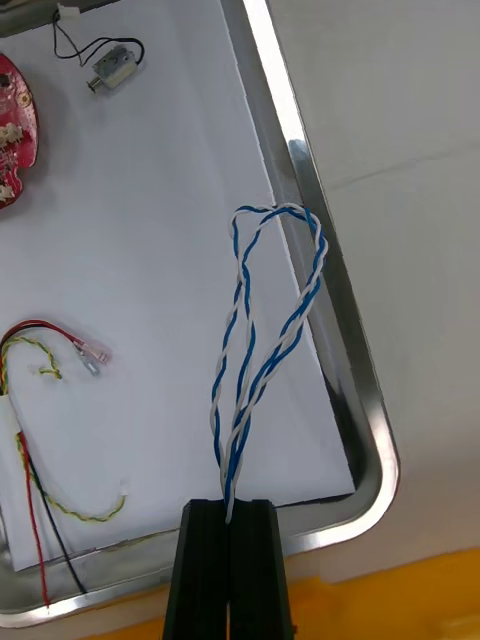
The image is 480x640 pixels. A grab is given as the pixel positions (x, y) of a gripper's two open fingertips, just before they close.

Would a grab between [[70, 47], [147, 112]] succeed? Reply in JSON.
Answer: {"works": true}

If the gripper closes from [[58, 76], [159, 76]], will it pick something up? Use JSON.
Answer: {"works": false, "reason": "slips"}

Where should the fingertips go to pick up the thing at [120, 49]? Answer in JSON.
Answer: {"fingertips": [[89, 51], [137, 97]]}

